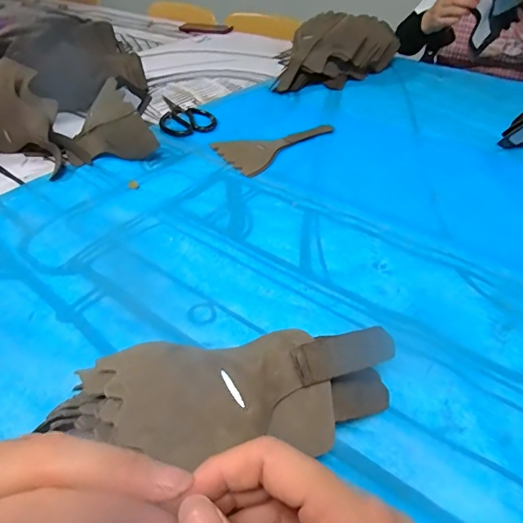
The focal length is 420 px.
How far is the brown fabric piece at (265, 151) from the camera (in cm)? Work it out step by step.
Edge pixels: (212, 149), (333, 129)
Real size ≈ 19.5 cm
Size in the image = √((333 − 212)² + (149 − 129)²) = 123 px
Depth = focal length × real size / size in the image = 420 × 19.5 / 123 = 66.6 cm
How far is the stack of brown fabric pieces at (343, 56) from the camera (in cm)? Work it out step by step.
Edge pixels: (280, 54), (399, 46)
Real size ≈ 26.1 cm
Size in the image = √((399 − 280)² + (54 − 46)²) = 119 px
Depth = focal length × real size / size in the image = 420 × 26.1 / 119 = 92.1 cm
